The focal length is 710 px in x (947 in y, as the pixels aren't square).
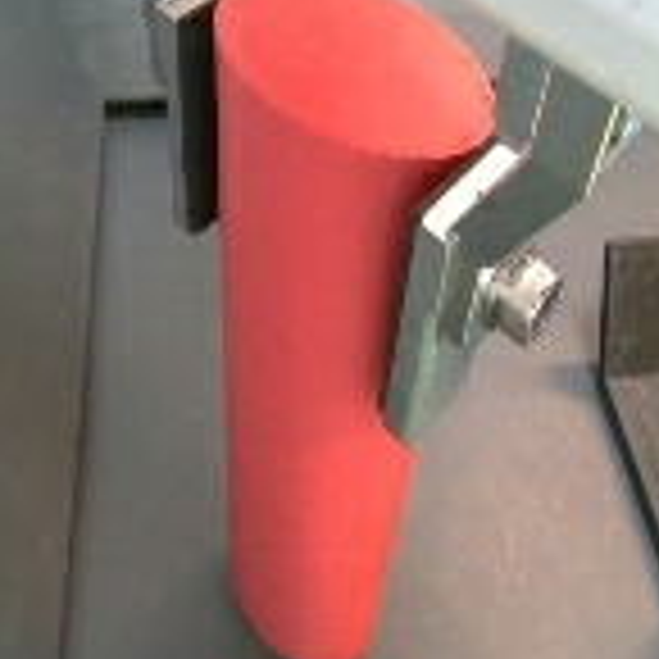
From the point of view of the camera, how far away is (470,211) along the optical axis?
116 mm

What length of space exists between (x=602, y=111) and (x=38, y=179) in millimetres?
249

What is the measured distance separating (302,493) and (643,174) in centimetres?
27.0

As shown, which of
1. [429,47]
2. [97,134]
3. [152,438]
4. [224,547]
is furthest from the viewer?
[97,134]

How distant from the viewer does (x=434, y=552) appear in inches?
9.87

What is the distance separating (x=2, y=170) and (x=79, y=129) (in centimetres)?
6.1

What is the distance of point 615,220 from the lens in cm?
35.3

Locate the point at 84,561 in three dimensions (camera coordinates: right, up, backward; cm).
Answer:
(-8.5, -6.0, -23.5)

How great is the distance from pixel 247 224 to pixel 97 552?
138 millimetres

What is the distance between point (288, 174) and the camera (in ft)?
0.413

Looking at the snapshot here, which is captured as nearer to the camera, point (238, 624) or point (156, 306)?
point (238, 624)

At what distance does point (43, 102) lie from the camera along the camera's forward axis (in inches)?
12.31

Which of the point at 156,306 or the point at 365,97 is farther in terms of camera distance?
the point at 156,306

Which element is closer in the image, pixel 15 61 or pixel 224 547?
pixel 224 547

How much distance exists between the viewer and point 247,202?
136 mm

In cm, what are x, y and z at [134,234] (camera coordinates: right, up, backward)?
(-8.9, 3.2, -32.2)

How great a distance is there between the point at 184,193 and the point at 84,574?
0.410 feet

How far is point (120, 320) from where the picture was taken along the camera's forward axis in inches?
11.60

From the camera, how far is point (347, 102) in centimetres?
12.8

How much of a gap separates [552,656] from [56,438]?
0.584 ft

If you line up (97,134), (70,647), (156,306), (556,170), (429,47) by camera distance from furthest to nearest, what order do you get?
(97,134)
(156,306)
(70,647)
(429,47)
(556,170)

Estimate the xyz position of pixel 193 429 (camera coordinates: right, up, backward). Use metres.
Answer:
(-0.052, -0.029, -0.268)

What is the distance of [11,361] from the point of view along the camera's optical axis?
0.782 feet
